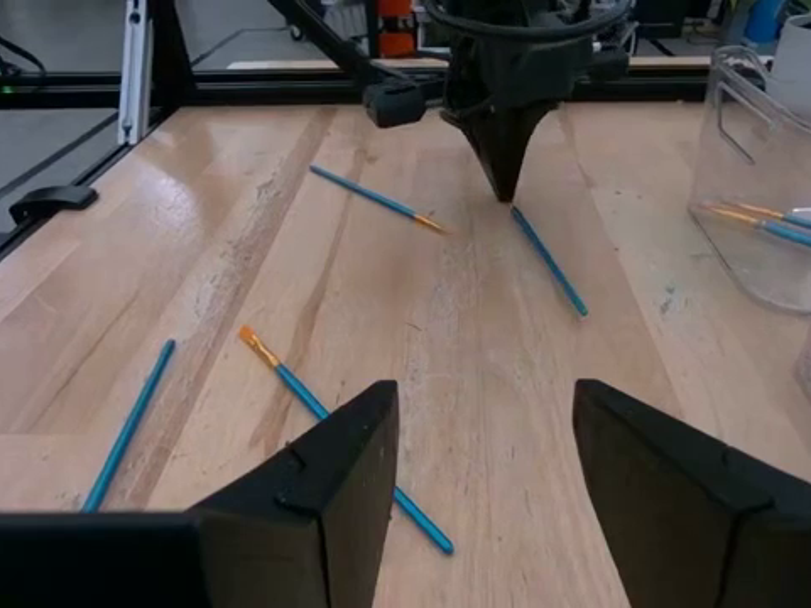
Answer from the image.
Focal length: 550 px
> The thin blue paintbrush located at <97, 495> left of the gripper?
Yes.
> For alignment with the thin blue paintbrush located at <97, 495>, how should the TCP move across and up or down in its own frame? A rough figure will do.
Left by 15 centimeters, down by 10 centimeters.
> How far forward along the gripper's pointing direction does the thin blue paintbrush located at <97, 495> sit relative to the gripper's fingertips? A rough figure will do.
9 centimeters.
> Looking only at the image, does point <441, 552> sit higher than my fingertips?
No.
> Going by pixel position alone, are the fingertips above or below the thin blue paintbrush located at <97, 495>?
Above.
